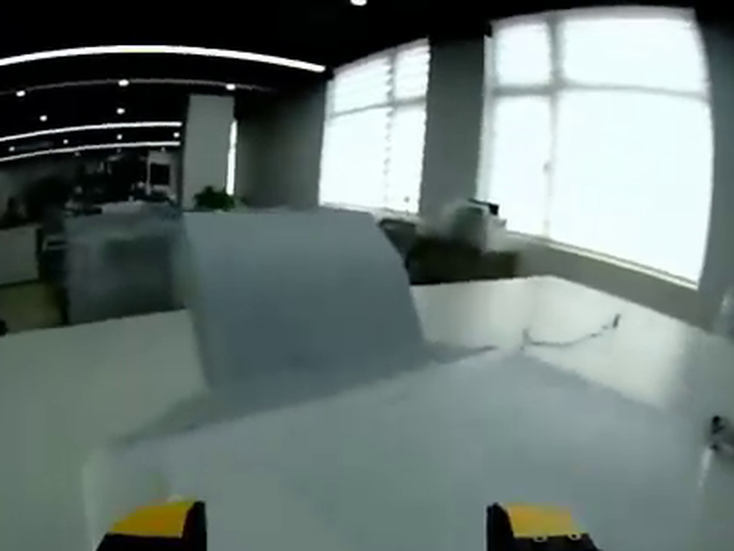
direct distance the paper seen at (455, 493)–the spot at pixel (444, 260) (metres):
2.5
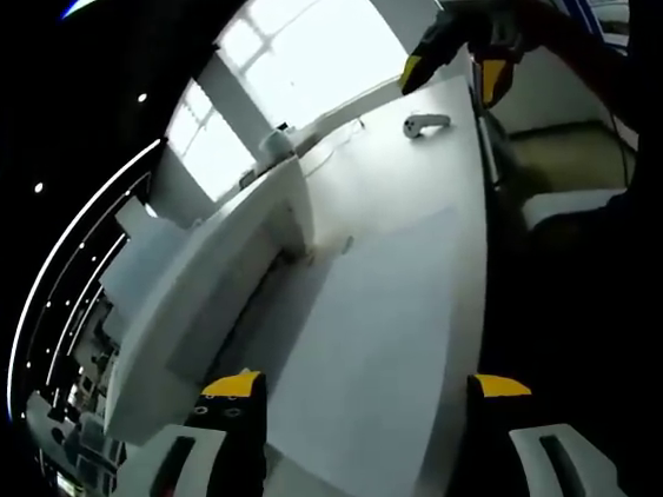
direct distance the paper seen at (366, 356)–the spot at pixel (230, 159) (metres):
3.9
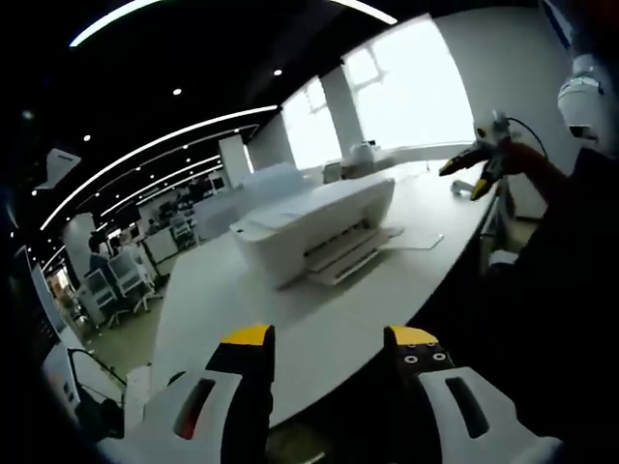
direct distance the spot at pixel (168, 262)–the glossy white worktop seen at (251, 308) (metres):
5.4
